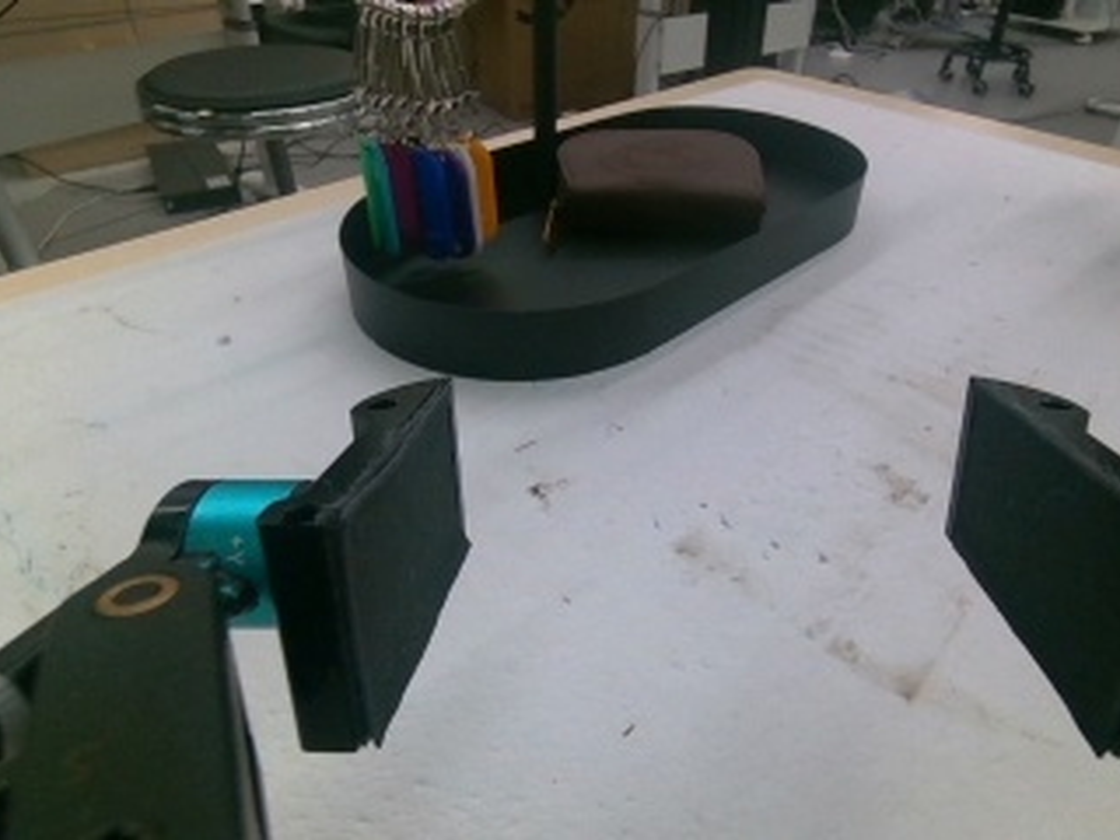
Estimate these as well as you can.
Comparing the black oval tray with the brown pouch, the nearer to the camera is the black oval tray.
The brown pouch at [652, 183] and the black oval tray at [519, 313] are 14.4 cm apart.
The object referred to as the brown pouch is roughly 10.3 cm long.
